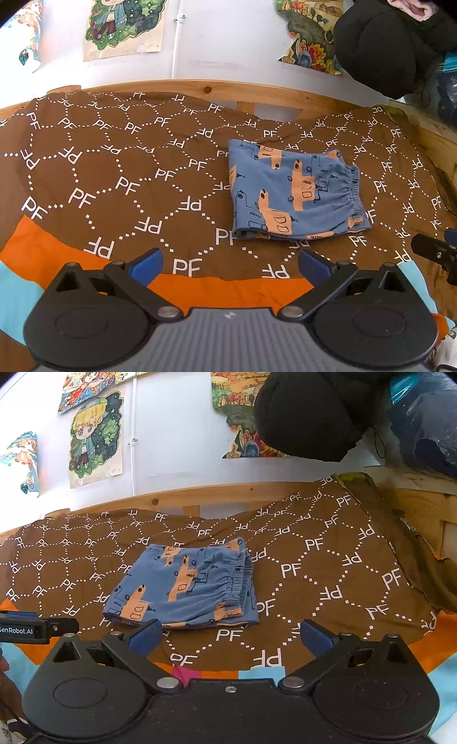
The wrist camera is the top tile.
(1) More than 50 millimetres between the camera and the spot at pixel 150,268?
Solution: Yep
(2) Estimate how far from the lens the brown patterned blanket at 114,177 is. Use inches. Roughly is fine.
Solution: 11 inches
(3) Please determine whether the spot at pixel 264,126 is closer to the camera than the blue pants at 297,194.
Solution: Nope
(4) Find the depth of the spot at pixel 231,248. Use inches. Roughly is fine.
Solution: 10 inches
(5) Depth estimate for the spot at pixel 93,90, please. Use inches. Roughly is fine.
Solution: 17 inches
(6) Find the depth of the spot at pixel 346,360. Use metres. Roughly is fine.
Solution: 0.03 metres
